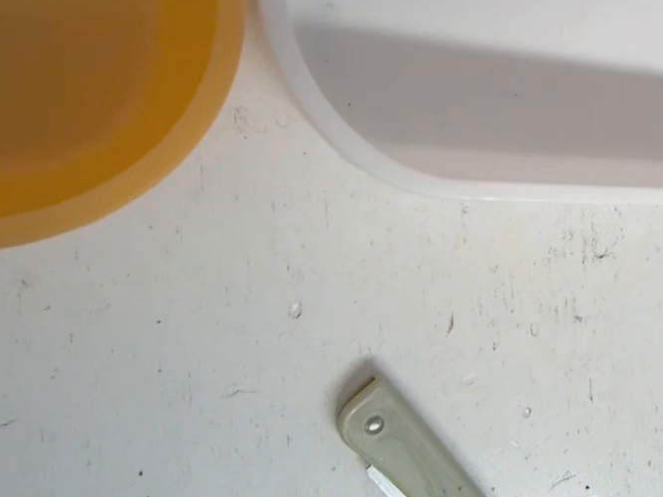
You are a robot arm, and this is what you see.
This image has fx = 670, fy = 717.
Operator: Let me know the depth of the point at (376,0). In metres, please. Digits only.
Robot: 0.238
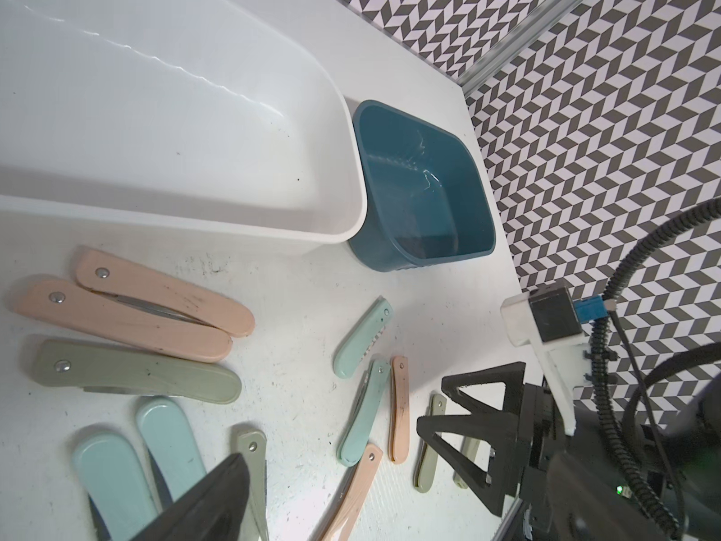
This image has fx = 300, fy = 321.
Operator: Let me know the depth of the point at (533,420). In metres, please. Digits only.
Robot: 0.192
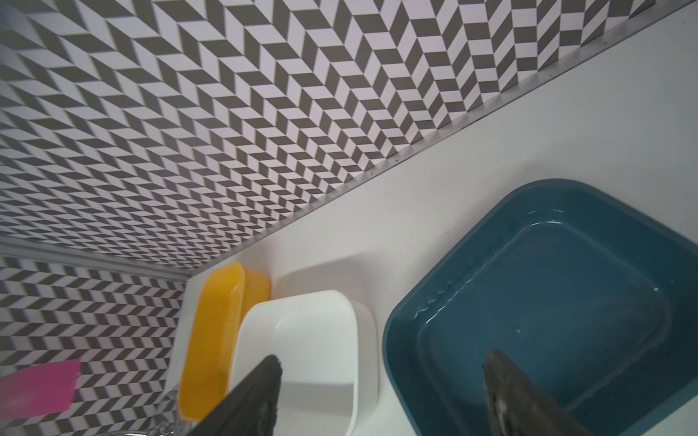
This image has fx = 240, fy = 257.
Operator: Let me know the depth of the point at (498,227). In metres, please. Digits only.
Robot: 0.254
